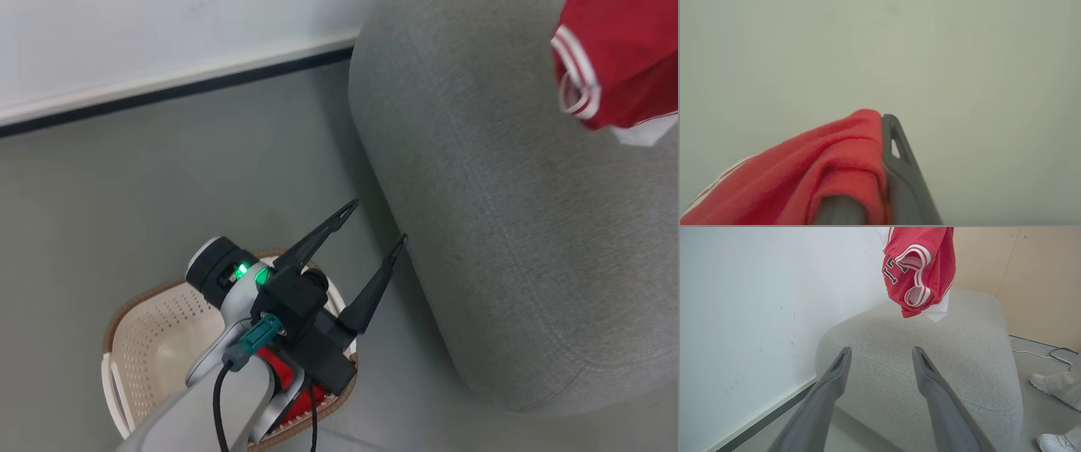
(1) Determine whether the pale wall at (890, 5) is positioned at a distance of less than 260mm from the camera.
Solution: no
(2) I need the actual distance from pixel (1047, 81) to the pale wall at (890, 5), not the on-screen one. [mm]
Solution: approximately 294mm
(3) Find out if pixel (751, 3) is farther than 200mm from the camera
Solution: yes
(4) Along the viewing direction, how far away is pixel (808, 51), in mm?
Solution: approximately 387mm
